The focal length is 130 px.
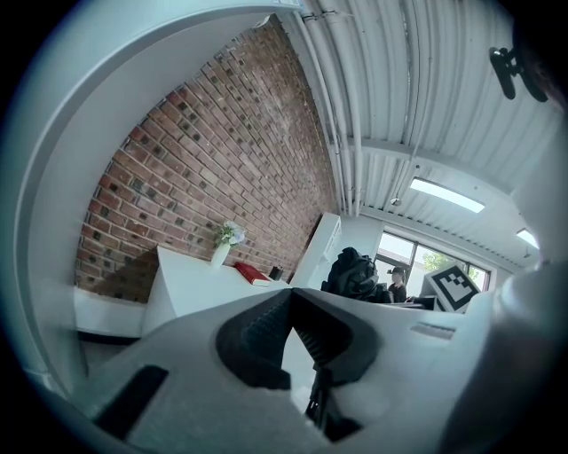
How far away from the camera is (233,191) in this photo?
2.747 ft

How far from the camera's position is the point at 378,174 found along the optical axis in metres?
2.070

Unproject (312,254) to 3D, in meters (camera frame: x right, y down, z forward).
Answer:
(0.359, 0.455, 1.967)

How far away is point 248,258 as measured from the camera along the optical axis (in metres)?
1.152

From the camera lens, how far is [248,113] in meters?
0.698

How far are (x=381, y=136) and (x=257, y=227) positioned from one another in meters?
1.999

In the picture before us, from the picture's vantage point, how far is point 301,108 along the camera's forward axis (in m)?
1.042

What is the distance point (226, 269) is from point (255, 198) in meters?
0.570

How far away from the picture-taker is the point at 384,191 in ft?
7.688

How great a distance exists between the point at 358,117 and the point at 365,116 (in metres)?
0.463

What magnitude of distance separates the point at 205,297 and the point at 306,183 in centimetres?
146.0

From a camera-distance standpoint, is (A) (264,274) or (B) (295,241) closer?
(A) (264,274)

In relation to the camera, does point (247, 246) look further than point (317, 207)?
No

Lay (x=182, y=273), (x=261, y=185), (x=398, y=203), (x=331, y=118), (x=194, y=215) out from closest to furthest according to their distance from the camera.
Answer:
(x=182, y=273) → (x=194, y=215) → (x=261, y=185) → (x=331, y=118) → (x=398, y=203)

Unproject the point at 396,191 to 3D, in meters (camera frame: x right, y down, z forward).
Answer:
(2.021, -0.620, 2.095)

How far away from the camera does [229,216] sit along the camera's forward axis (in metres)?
0.870

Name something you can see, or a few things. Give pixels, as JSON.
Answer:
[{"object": "black backpack", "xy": [352, 273]}]

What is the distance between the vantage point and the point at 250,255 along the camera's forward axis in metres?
1.164
